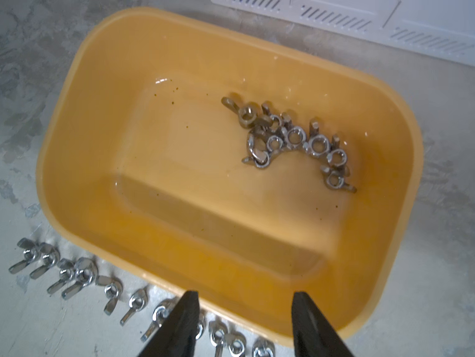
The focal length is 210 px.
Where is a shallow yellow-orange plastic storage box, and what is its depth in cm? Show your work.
Position in the image: (56, 136)
Edges: (54, 111), (402, 238)
Span in pixels = √((402 - 54)² + (238 - 111)²) = 370 px
Real span ≈ 24.8 cm
Depth = focal length × real span / span in pixels = 210 × 24.8 / 370 = 14.1 cm
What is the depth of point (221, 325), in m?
0.201
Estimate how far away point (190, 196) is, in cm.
20.6
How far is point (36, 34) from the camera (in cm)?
24.0
